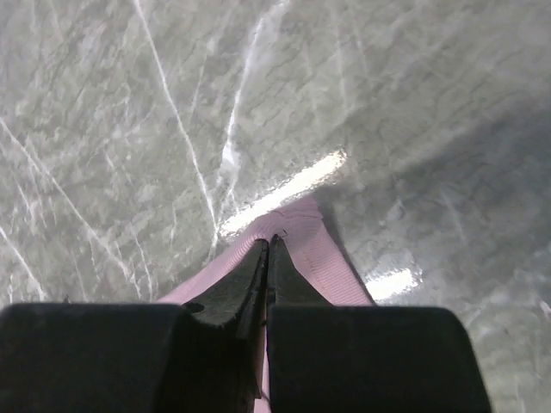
Question: Range to the point at (208,232) (centimetres)? Just the number.
Answer: 23.3

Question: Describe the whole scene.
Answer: Two black gripper fingers at the bottom of the view are at a piece of pink fabric. Beneath it is a shiny grey surface with a marble-like pattern and white veins. Bright reflections and a darker shadowed area show on the surface.

Question: camera to the point at (454,224) distance pls
(Unit: centimetres) Just the number.
Answer: 17.0

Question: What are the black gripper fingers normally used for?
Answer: Gripping and holding objects

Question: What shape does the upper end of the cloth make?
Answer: It makes a bent, pointed shape, like a peak.

Question: Depth to the point located at (314,258), please. (Unit: centimetres) Just the number.
Answer: 20.4

Question: With the point at (487,39) as zero, what's the depth of the point at (382,267) (centimetres)? Just the number.
Answer: 4.1

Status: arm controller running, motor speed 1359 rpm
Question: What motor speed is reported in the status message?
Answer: The reported motor speed is 1359 rpm.

